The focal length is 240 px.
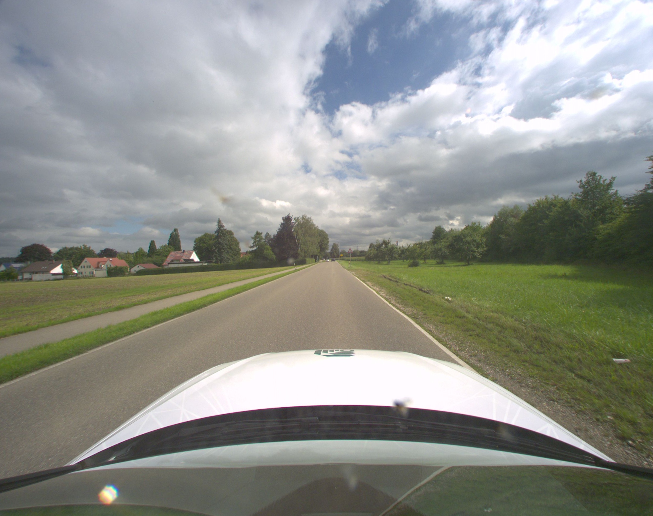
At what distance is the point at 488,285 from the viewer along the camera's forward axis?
10.3 meters

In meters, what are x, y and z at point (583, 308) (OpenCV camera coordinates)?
(6.16, 1.24, 5.95)

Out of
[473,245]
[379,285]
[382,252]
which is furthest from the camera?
[382,252]

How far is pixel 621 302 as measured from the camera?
5.96m

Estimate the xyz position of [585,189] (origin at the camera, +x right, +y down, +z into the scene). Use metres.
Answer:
(32.74, -8.48, 31.44)

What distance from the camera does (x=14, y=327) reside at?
9553 mm

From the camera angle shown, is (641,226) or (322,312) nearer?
(322,312)

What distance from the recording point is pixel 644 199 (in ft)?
55.7

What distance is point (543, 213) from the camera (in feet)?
129

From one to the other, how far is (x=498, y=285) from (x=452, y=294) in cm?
260

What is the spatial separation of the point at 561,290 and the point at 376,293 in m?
6.33

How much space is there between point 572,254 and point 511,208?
70.5 ft

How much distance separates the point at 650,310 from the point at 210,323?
33.0 ft

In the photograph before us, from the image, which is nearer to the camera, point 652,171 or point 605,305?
point 605,305

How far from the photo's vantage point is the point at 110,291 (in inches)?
1104

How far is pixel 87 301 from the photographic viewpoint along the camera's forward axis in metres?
18.8

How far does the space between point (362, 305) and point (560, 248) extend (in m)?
38.8

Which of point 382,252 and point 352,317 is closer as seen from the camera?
point 352,317

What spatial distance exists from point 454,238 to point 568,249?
46.7 feet

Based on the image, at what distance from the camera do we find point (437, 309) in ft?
22.9

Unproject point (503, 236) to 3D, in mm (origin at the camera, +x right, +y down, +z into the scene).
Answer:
(33633, -3766, 47613)

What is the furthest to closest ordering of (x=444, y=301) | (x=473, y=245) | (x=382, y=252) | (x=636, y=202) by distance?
(x=382, y=252) → (x=473, y=245) → (x=636, y=202) → (x=444, y=301)

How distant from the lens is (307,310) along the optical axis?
7223 millimetres
